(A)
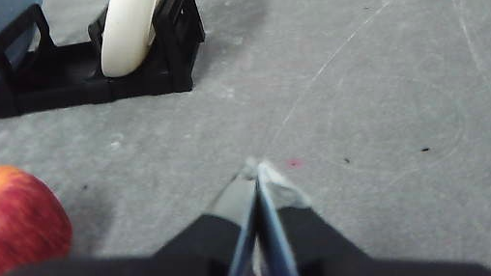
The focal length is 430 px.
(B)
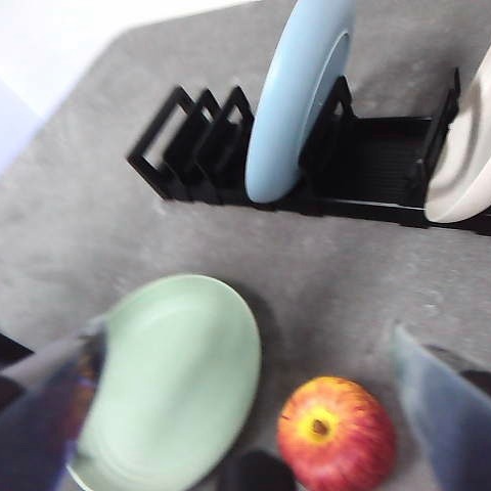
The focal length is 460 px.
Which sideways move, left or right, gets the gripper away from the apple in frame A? right
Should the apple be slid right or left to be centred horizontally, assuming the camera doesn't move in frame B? left
